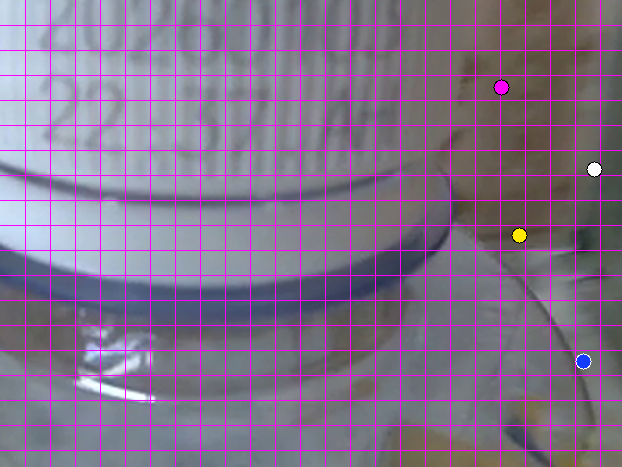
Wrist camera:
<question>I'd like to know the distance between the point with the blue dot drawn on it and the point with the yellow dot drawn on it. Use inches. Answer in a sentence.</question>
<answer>I get 5.6 inches.</answer>
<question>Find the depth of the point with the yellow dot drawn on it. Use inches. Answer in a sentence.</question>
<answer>It's roughly 30.9 inches from the lens.</answer>
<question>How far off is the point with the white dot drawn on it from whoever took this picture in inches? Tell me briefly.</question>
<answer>29.8 inches from the camera.</answer>
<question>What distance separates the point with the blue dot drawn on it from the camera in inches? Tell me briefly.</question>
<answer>26.6 inches, roughly.</answer>
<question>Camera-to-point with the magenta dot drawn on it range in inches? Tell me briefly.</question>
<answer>Approximately 27.2 inches.</answer>
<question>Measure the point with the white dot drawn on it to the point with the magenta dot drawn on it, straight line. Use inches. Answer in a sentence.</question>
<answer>It comes to 4.8 inches.</answer>
